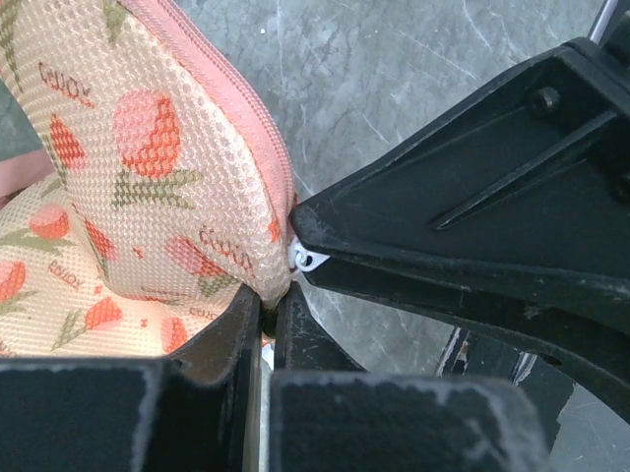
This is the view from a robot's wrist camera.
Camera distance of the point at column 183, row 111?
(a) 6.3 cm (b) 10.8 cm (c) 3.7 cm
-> b
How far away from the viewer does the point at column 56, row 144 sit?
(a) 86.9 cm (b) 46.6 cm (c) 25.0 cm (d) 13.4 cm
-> d
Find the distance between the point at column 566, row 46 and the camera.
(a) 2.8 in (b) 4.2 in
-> b
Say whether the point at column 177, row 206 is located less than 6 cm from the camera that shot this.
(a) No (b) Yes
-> a
